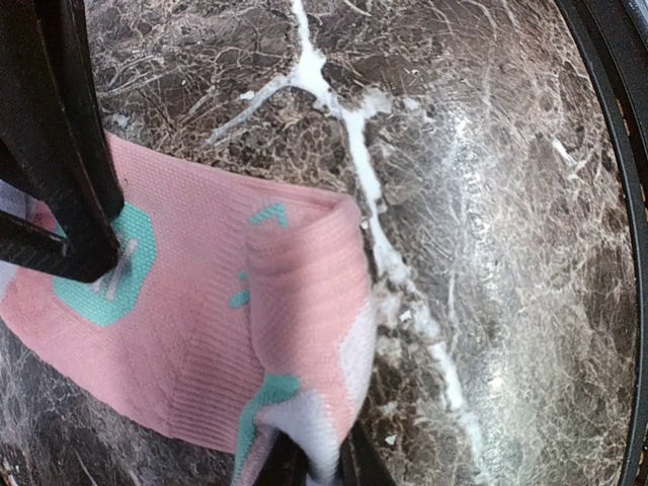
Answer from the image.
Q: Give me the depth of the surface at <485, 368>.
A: Around 97 mm.
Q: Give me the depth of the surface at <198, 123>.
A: Around 119 mm.
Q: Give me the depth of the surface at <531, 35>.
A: Around 102 mm.
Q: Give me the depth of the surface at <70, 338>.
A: Around 106 mm.
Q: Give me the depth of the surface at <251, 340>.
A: Around 98 mm.
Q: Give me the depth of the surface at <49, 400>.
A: Around 123 mm.
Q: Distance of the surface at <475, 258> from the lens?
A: Around 100 mm.
